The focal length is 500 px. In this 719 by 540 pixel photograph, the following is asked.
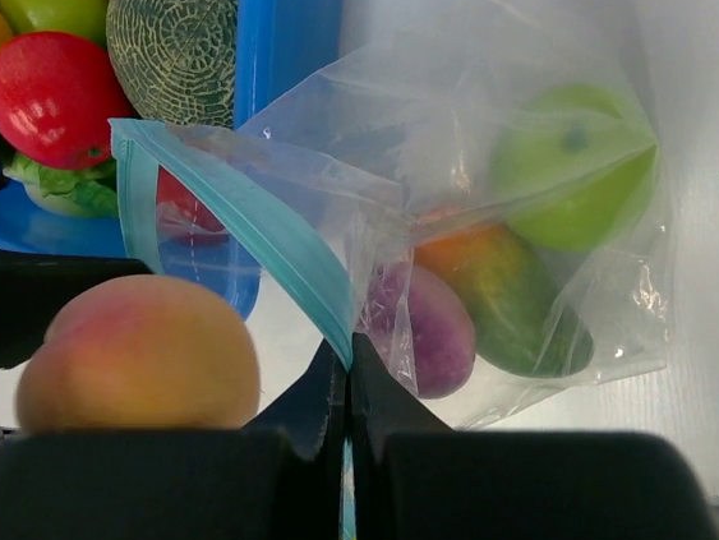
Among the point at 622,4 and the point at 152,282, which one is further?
the point at 622,4

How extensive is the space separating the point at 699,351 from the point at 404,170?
197 mm

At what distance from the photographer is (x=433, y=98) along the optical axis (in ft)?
1.013

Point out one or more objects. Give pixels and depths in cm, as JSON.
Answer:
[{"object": "red fruit", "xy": [56, 93], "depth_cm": 28.0}, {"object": "netted green melon", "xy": [176, 31], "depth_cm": 24.9}, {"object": "green apple", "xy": [572, 171], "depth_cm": 25.5}]

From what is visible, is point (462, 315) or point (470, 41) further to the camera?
point (470, 41)

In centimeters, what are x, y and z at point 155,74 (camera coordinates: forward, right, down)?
(25.9, -10.6, -10.2)

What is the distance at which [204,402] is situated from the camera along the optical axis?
0.144m

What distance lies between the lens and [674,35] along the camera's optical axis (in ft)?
0.837

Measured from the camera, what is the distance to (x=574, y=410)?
31.8 centimetres

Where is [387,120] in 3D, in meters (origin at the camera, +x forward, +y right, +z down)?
(0.314, 0.017, -0.093)

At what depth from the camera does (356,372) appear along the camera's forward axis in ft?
0.357

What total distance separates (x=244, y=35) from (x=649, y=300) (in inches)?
10.03

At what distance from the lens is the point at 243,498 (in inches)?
1.23

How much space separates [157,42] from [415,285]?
17.9 cm

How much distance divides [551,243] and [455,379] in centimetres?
9.1

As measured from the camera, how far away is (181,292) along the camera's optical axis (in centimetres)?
15.6

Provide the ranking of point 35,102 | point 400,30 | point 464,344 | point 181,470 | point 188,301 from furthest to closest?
point 400,30
point 35,102
point 464,344
point 188,301
point 181,470

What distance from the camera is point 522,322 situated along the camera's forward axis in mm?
278
